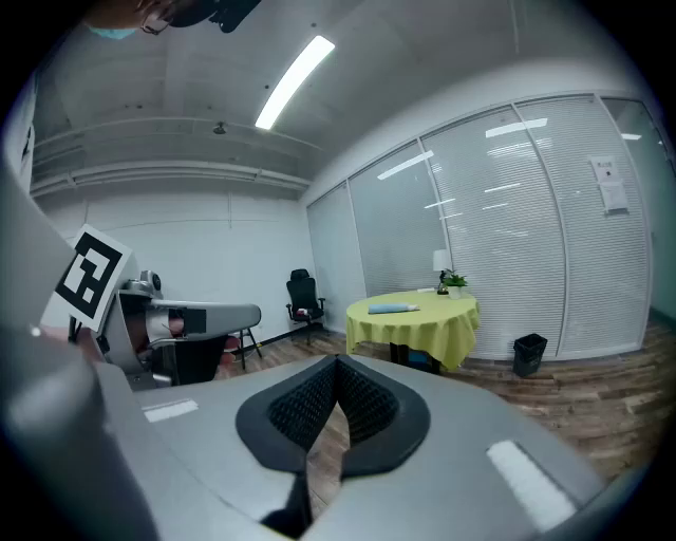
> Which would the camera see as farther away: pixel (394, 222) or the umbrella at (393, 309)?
pixel (394, 222)
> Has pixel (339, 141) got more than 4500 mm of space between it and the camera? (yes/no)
no
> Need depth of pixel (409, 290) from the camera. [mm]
approximately 1700 mm
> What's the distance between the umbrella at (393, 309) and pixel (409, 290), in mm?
approximately 843 mm
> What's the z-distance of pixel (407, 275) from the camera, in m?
approximately 1.701 m
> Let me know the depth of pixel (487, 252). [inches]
approximately 43.2 in
